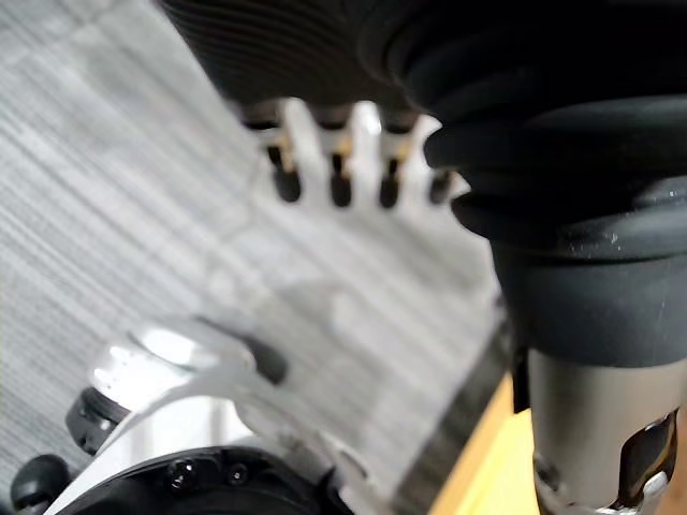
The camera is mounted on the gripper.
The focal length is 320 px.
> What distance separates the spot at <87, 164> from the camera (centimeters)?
The spot at <87, 164> sits about 51.2 centimeters away.
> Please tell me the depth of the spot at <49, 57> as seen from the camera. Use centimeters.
51.4 centimeters or so.
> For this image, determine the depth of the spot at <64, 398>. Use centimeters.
Looks like 46.4 centimeters.
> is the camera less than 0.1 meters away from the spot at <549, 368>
Yep.
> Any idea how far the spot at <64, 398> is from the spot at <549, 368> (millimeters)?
626 millimeters or so.
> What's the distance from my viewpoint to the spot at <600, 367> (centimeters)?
It's about 6.8 centimeters away.
